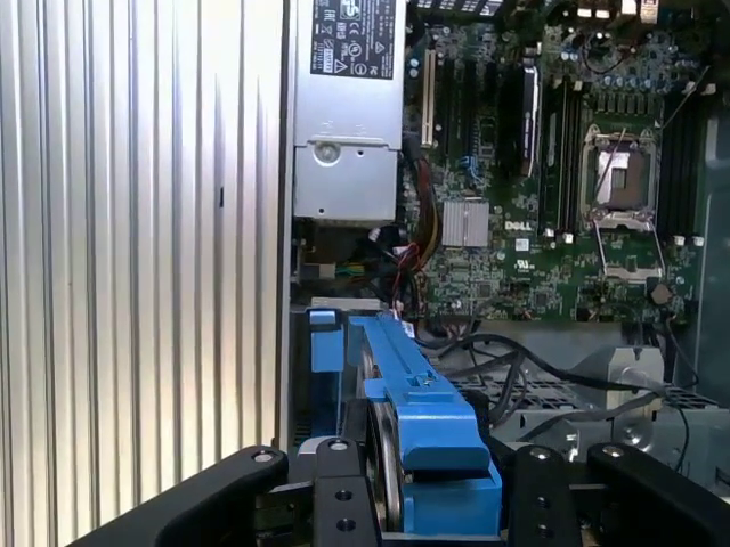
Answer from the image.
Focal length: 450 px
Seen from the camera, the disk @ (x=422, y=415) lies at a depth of 5 inches.
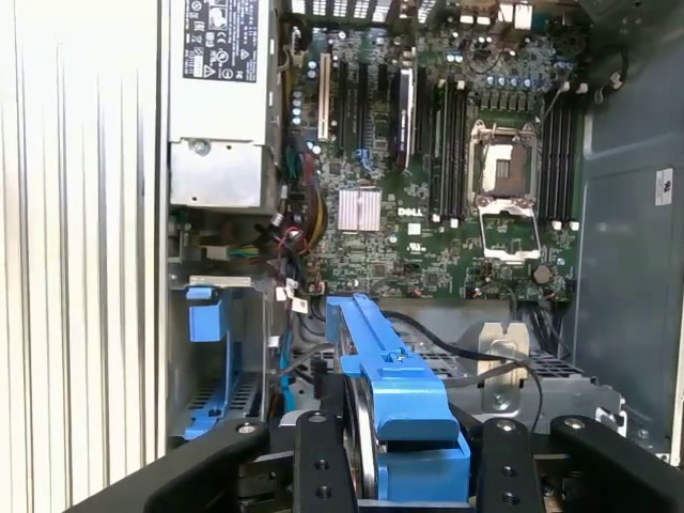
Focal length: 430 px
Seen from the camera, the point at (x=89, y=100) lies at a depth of 12 inches.
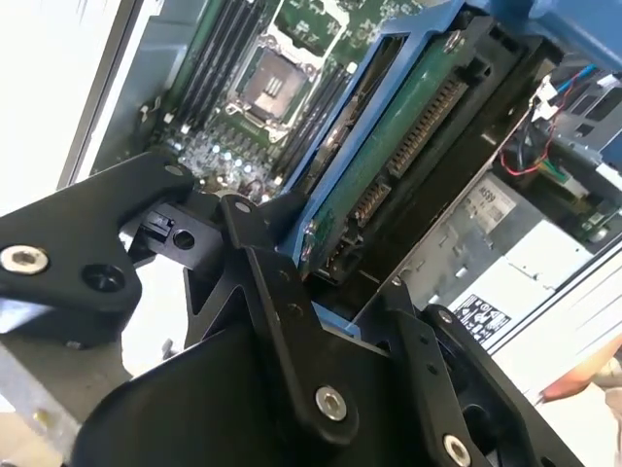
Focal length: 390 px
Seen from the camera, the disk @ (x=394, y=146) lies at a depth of 4 inches.
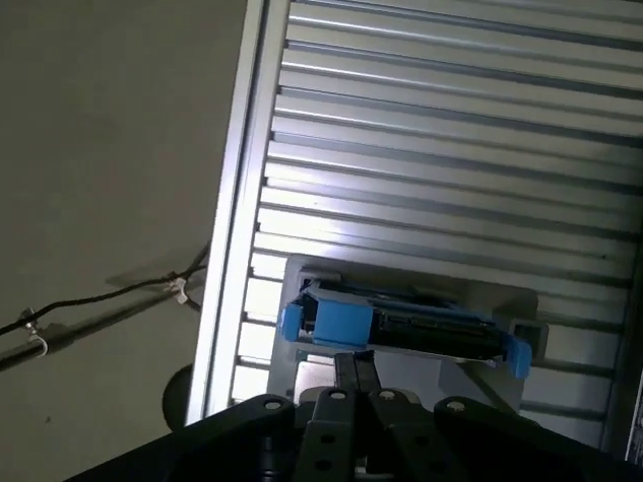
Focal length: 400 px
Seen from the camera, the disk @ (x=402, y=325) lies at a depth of 8 inches.
